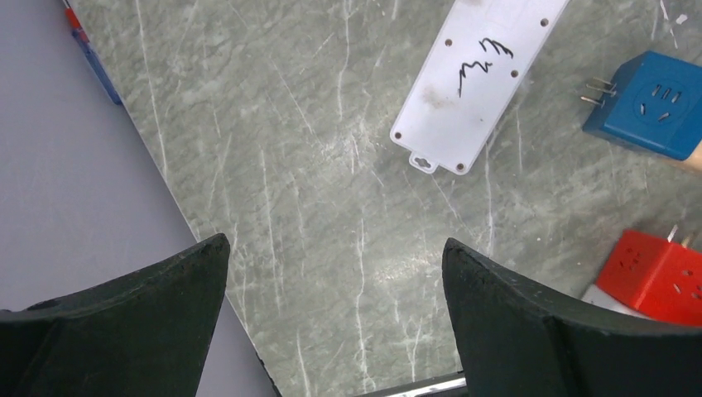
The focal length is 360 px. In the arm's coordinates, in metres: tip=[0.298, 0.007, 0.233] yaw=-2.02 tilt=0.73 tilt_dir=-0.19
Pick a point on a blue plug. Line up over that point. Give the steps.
Blue plug: at (646, 113)
Going straight down, the gripper lands at: (392, 178)
Offset right in the picture ≈ 0.185 m
Offset up in the picture ≈ 0.061 m
Picture right, in the arm's axes = (cos(yaw), sin(yaw)) = (cos(-2.02), sin(-2.02)) = (-0.434, -0.901)
Picture up, in the arm's axes = (-sin(yaw), cos(yaw)) = (0.901, -0.434)
Move = offset right × picture right + offset up × picture up = 0.185 × (-0.434, -0.901) + 0.061 × (0.901, -0.434) = (-0.025, -0.193) m
New position = tip + move = (0.298, 0.007) + (-0.025, -0.193) = (0.273, -0.186) m
Length of the move = √((-0.025)² + (-0.193)²) = 0.195 m
Lined up already (within 0.02 m)? 0.195 ≥ 0.02, so no
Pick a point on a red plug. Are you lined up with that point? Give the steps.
Red plug: at (649, 277)
Going straight down, the gripper lands at: (392, 178)
Offset right in the picture ≈ 0.209 m
Offset up in the picture ≈ -0.063 m
Picture right, in the arm's axes = (cos(yaw), sin(yaw)) = (cos(-2.02), sin(-2.02)) = (-0.434, -0.901)
Picture up, in the arm's axes = (-sin(yaw), cos(yaw)) = (0.901, -0.434)
Move = offset right × picture right + offset up × picture up = 0.209 × (-0.434, -0.901) + (-0.063) × (0.901, -0.434) = (-0.147, -0.161) m
New position = tip + move = (0.298, 0.007) + (-0.147, -0.161) = (0.151, -0.154) m
Length of the move = √((-0.147)² + (-0.161)²) = 0.218 m
Lined up (within 0.02 m)? 0.218 ≥ 0.02, so no
